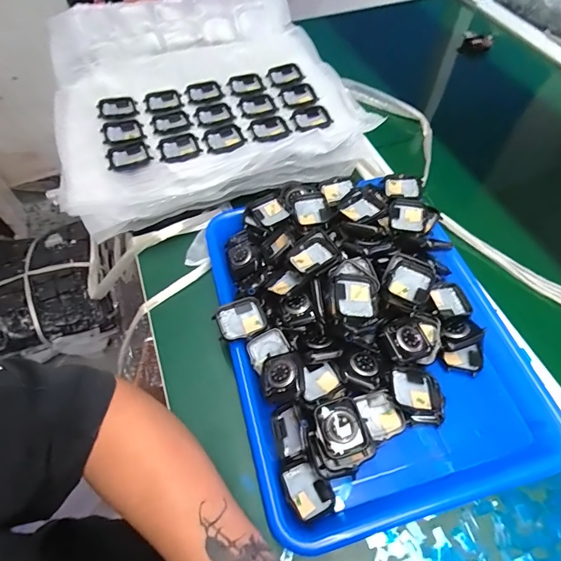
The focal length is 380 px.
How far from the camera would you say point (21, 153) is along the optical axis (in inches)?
55.66

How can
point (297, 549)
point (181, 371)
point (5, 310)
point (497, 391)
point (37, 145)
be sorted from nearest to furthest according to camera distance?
point (297, 549) → point (497, 391) → point (181, 371) → point (5, 310) → point (37, 145)

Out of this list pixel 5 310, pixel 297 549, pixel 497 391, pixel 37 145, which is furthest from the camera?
pixel 37 145

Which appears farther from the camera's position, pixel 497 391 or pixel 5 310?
pixel 5 310

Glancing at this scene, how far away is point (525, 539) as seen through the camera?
293 mm

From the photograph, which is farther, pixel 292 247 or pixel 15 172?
pixel 15 172

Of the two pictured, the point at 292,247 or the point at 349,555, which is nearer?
the point at 349,555

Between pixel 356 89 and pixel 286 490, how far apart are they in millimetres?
560

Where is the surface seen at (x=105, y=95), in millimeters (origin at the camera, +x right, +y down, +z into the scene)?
(-226, -239, 495)

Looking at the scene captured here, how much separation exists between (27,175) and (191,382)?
1451 mm

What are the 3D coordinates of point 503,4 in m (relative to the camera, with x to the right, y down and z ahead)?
(0.433, -0.536, 0.746)

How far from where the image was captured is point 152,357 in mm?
942

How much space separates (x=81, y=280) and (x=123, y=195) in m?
0.732

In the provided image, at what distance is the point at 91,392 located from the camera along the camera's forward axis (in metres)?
0.296

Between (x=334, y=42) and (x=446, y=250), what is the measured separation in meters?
0.748

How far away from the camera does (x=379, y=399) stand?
338 mm

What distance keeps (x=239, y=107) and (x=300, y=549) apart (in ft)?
1.556

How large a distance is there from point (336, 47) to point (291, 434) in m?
0.924

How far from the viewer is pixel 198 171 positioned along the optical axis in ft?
1.388

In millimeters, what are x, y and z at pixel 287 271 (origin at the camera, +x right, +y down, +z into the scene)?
(8, -10, 390)

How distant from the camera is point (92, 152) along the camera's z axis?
0.441 metres

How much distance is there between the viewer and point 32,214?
1492 mm

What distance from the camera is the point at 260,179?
0.455m
